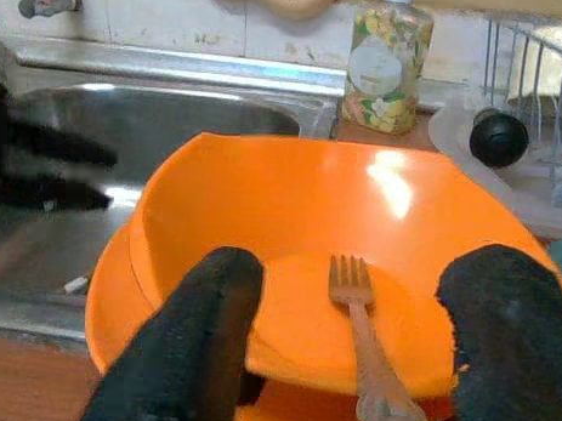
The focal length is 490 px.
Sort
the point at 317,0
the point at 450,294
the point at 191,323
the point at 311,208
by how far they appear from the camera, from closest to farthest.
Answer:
the point at 191,323
the point at 450,294
the point at 311,208
the point at 317,0

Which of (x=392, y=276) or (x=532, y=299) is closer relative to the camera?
(x=532, y=299)

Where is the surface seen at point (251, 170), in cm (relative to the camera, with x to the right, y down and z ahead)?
(-1.7, -2.3, 28.9)

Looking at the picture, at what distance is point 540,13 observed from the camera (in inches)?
21.86

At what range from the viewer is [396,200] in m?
0.29

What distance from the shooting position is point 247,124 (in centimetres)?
58.0

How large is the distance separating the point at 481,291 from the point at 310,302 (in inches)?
7.03

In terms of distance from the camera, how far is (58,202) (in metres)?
0.33

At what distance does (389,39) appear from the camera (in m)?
0.48

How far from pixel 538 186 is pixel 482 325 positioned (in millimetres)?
346

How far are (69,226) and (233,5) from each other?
0.34m

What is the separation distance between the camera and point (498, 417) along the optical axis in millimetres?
75

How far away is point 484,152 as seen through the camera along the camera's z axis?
39.1 cm

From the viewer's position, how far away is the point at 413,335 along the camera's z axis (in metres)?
0.23

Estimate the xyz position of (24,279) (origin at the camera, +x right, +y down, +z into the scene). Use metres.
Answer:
(-0.265, 0.072, 0.529)

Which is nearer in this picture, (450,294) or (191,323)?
(191,323)

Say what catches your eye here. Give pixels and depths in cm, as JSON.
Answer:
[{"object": "fork", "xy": [367, 345], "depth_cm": 19.7}]

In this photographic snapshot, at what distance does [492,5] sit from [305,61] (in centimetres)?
23.3
